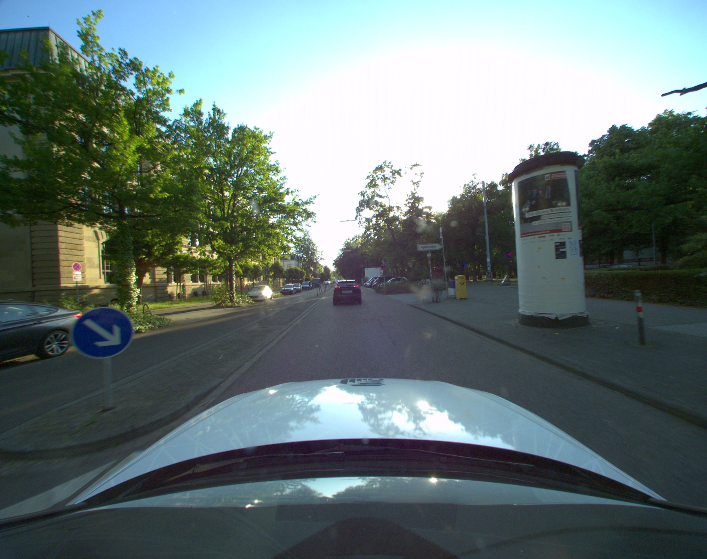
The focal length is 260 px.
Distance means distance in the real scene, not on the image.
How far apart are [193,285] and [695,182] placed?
1776 inches

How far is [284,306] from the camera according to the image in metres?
17.3

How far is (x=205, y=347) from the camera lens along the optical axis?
6.39 meters

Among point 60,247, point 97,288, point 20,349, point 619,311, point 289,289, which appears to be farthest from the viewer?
point 289,289

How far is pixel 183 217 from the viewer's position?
426 inches

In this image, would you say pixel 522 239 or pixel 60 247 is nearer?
pixel 522 239

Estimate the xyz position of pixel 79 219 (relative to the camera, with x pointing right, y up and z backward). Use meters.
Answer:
(-13.22, 2.75, -12.54)

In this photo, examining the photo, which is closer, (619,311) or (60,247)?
(619,311)

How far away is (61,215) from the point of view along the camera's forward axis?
1043 centimetres

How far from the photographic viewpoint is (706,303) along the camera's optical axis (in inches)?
288

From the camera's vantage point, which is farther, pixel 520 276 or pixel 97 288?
pixel 97 288

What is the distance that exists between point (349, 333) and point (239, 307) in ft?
47.4

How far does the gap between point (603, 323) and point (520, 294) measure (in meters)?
1.79

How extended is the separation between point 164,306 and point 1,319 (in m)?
16.6

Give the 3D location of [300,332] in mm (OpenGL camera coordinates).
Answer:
(-1744, -1616, -7963)

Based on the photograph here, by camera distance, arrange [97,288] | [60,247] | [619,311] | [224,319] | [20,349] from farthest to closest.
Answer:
[97,288], [60,247], [224,319], [619,311], [20,349]

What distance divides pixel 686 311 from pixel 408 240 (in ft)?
82.5

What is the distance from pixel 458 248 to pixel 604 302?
22356mm

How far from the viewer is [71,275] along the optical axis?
18798mm

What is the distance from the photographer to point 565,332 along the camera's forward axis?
5888mm

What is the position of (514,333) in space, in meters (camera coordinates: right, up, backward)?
(3.74, -1.31, -6.34)

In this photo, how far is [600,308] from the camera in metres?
8.29

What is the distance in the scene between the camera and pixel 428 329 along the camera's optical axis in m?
7.65
